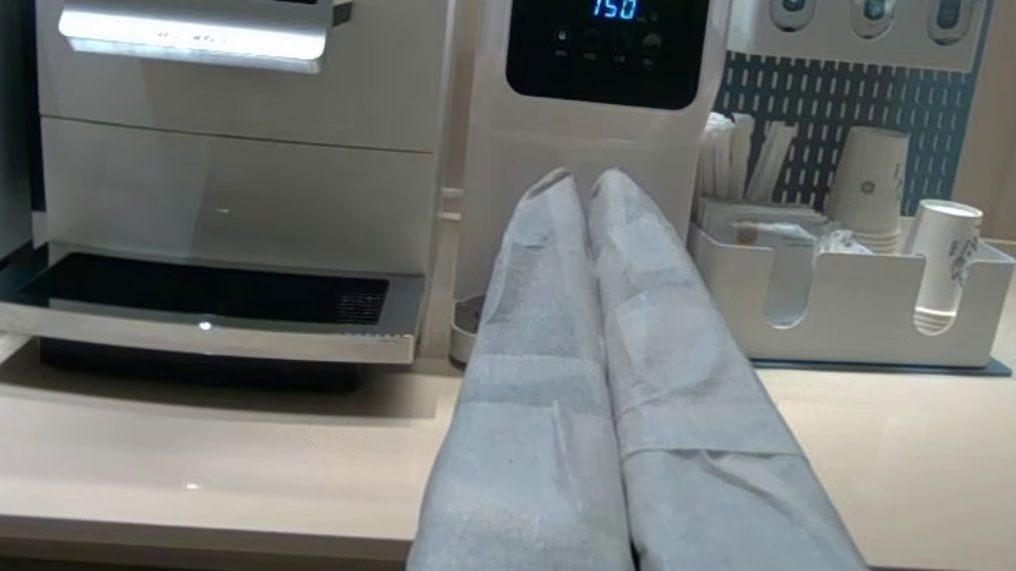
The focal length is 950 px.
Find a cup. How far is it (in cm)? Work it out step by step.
Pixel: (872, 166)
Edge pixels: (833, 185), (902, 192)
Size in the image = √((902 − 833)² + (192 − 185)²) = 69 px
Real size ≈ 5.9 cm
Depth = focal length × real size ÷ size in the image = 950 × 5.9 ÷ 69 = 81.2 cm
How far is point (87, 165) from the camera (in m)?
0.706
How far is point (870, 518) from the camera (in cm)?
58.5
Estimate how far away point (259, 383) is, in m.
0.667
